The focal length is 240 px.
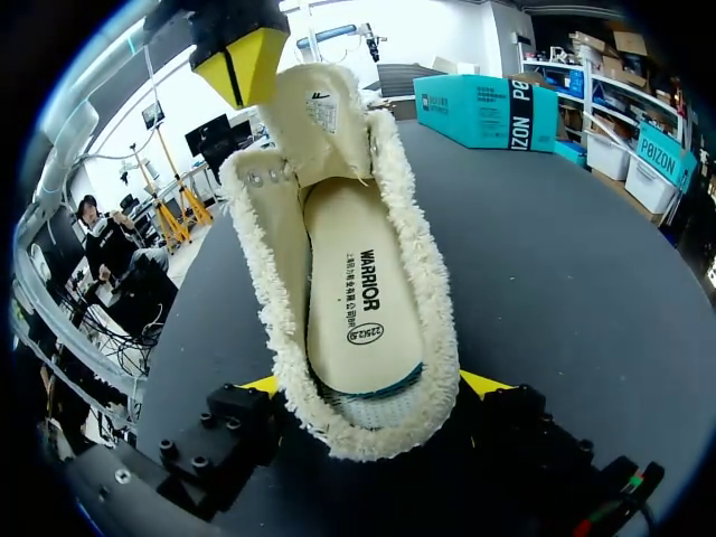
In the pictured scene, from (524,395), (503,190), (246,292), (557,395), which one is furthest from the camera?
(503,190)

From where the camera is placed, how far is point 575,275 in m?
0.133

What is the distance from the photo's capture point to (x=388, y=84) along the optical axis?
2.009 meters

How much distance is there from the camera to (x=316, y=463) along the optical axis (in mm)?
84

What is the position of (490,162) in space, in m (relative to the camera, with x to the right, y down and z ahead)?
(0.181, -0.190, 0.297)

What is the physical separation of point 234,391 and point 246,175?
0.092 metres

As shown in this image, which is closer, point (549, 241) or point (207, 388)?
point (207, 388)

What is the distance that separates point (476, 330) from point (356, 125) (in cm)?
12.9

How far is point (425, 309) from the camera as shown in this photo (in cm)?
7.7

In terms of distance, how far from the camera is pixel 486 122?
30.7 cm

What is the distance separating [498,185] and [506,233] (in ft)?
0.352

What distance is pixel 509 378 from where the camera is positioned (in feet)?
0.328

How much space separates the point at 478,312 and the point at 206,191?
3.778m

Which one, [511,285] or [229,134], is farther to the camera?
[229,134]

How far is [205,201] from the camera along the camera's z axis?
270.9cm

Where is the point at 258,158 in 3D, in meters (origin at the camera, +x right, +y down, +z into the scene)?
(-0.057, -0.064, 0.095)

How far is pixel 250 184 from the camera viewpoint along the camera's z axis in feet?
0.297
